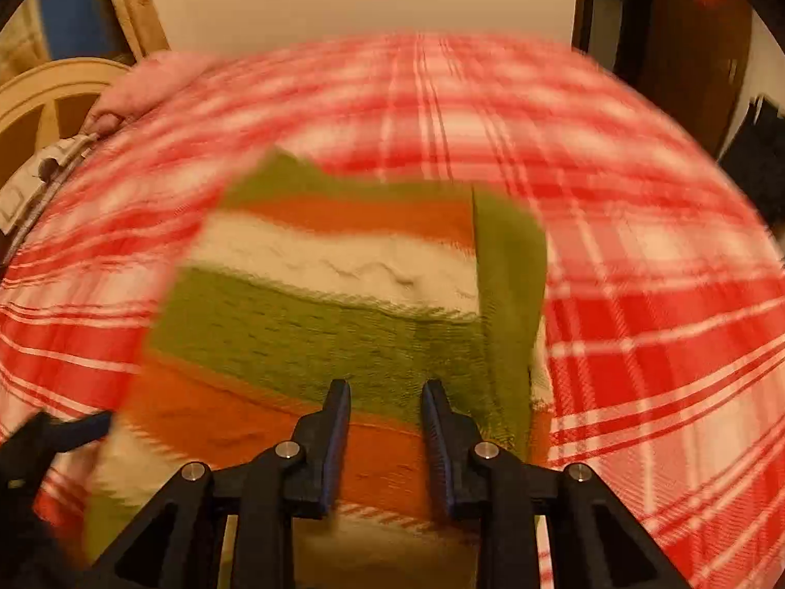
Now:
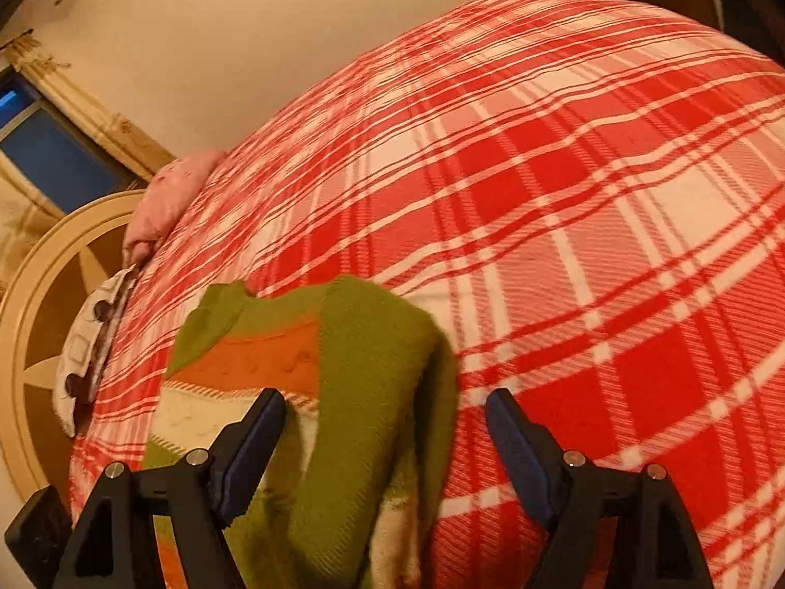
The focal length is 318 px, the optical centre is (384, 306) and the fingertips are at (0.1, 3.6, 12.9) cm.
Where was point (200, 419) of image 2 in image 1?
[291, 251]
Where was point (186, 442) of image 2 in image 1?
[268, 270]
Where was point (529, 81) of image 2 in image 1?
[568, 129]
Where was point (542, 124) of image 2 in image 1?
[576, 160]
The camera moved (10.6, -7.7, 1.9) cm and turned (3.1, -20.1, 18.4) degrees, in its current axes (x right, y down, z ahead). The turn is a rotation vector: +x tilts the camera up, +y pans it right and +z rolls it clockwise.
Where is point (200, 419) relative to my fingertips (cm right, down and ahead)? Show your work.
Same point in image 1: (291, 251)
Lens distortion: too large to triangulate
Estimated depth ≈ 15.0 cm
Right of the camera ≈ -10.4 cm
Down from the camera ≈ 6.4 cm
Offset = (right, down, depth) − fingertips = (-10.4, 6.4, 15.0) − (0.1, 3.6, 12.9) = (-10.5, 2.8, 2.1) cm
Would the fingertips close on that exact spot? no
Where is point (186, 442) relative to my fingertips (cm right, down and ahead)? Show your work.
Same point in image 1: (268, 270)
Lens distortion: too large to triangulate
Estimated depth ≈ 14.5 cm
Right of the camera ≈ -11.4 cm
Down from the camera ≈ 7.8 cm
Offset = (right, down, depth) − fingertips = (-11.4, 7.8, 14.5) − (0.1, 3.6, 12.9) = (-11.5, 4.2, 1.6) cm
Would the fingertips close on that exact spot? no
